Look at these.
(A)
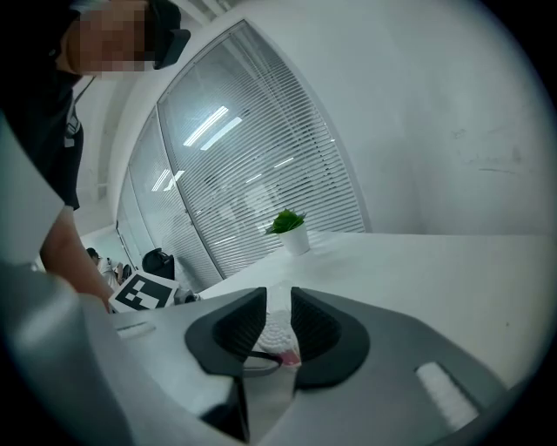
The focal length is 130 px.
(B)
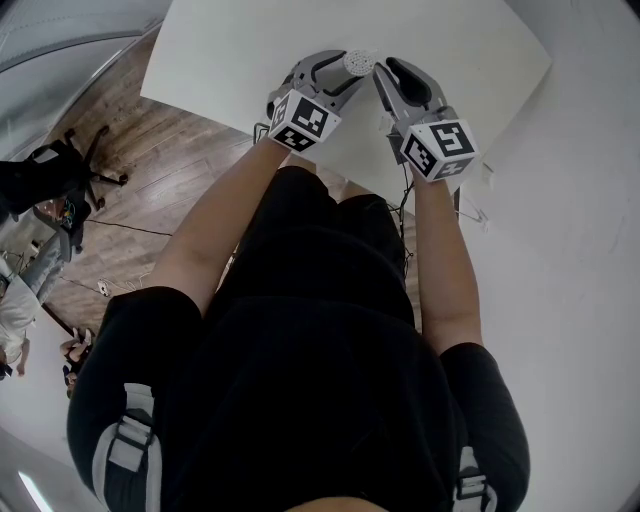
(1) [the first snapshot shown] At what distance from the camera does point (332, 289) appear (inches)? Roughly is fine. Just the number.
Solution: 9
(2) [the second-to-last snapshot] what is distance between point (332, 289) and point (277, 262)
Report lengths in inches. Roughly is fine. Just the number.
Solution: 10
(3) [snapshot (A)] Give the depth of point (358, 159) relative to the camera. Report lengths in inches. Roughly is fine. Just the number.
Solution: 20
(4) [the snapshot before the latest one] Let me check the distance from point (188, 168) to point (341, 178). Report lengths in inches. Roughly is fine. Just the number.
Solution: 40
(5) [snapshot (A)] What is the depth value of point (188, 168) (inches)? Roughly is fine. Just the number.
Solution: 33
